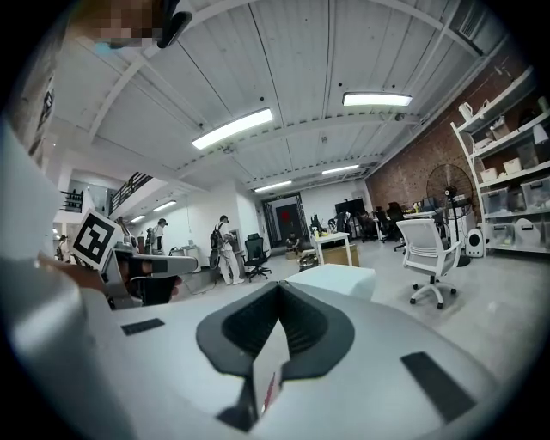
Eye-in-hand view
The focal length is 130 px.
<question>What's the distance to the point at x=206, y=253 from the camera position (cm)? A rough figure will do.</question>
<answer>384 cm</answer>
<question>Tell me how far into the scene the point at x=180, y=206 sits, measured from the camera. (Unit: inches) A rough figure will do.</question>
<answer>166 in</answer>
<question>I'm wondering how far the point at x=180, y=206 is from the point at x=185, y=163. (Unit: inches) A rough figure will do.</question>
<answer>94 in</answer>
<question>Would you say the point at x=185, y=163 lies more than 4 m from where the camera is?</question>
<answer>no</answer>
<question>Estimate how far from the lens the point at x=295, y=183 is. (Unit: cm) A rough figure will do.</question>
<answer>473 cm</answer>
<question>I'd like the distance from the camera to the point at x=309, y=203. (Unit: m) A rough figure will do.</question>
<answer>5.08 m</answer>
